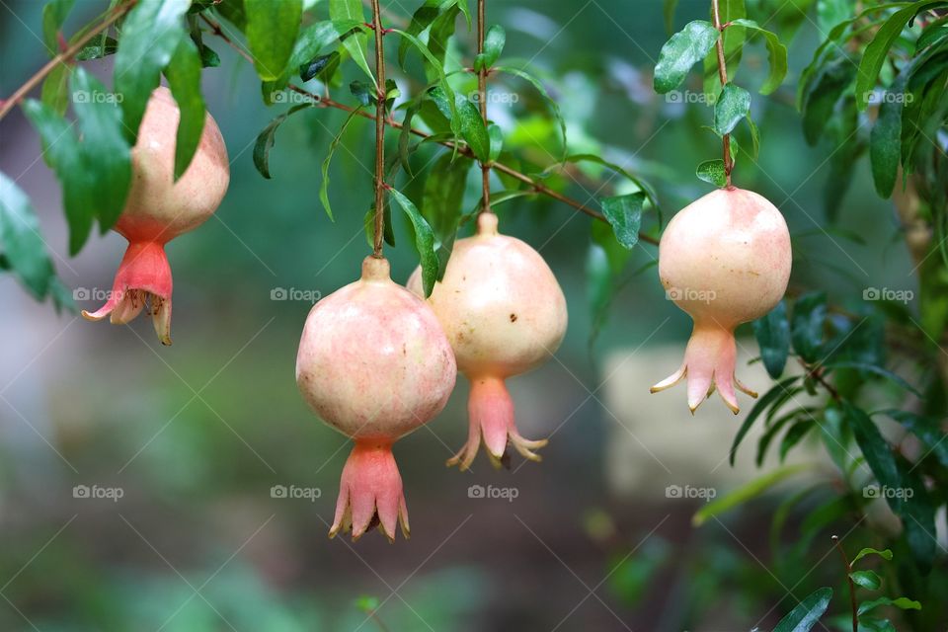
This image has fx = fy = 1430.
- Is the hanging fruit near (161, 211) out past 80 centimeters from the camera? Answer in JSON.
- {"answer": false}
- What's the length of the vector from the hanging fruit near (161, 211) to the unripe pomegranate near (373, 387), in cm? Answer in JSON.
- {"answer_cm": 9}
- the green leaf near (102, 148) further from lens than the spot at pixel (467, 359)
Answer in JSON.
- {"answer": false}
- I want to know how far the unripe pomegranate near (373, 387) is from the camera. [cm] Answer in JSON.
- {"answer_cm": 45}
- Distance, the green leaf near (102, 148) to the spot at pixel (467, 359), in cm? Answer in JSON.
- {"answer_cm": 17}
